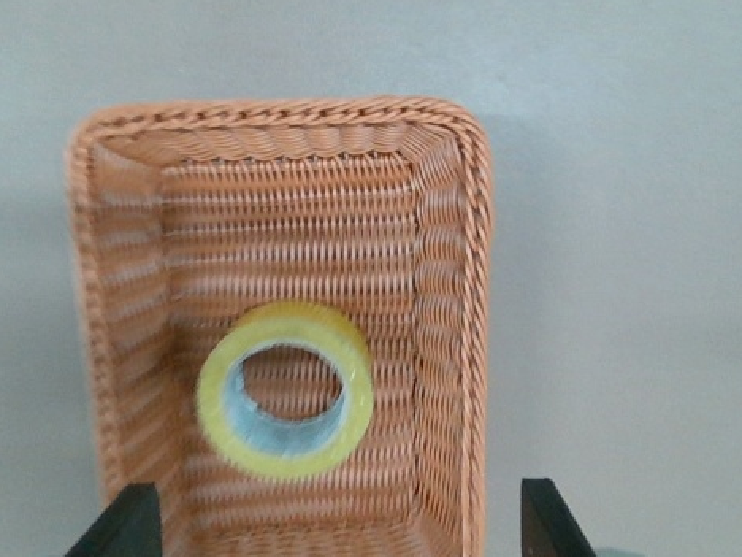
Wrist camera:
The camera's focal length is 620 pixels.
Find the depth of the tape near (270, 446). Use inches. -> Somewhere near 16.0in.
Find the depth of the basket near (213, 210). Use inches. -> Somewhere near 16.2in.
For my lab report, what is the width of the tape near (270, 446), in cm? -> 11.2cm or so.
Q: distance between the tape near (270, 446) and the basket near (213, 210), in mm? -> Around 162mm.
